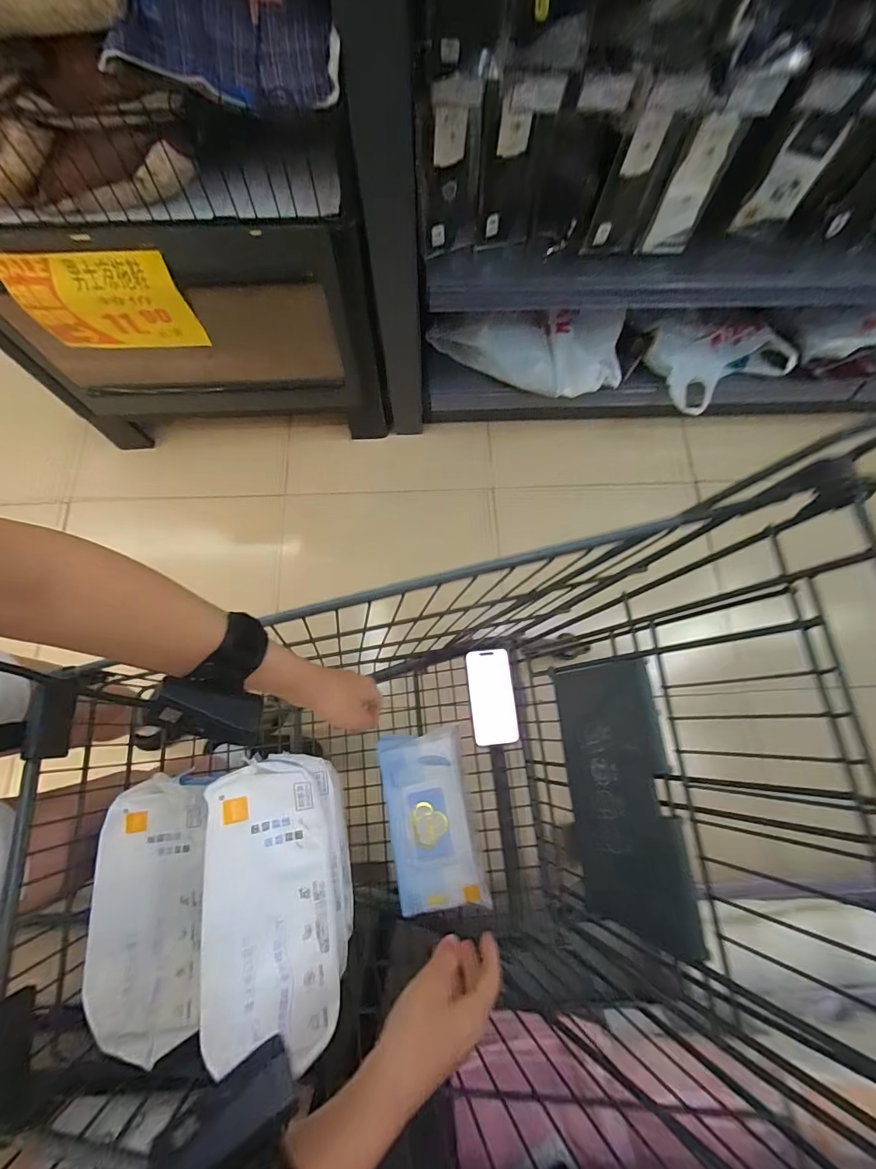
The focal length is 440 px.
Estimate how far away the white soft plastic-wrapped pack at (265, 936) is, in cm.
37.9
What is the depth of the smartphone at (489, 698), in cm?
69.7
